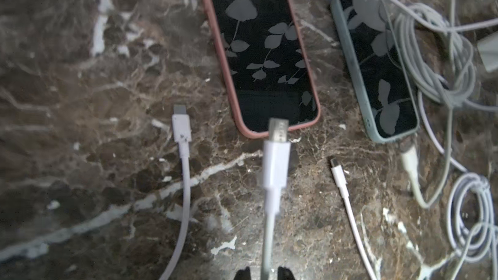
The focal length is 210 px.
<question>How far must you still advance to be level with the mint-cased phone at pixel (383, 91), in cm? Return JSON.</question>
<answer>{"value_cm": 15}</answer>
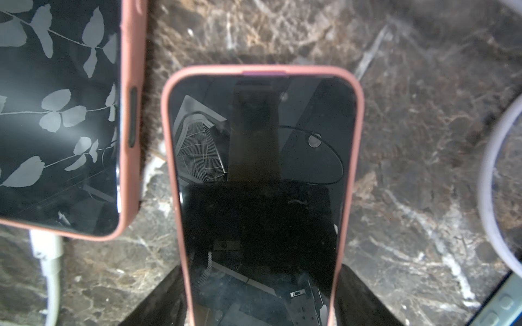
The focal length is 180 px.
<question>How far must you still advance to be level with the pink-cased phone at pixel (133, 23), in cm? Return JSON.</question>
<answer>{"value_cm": 1}</answer>
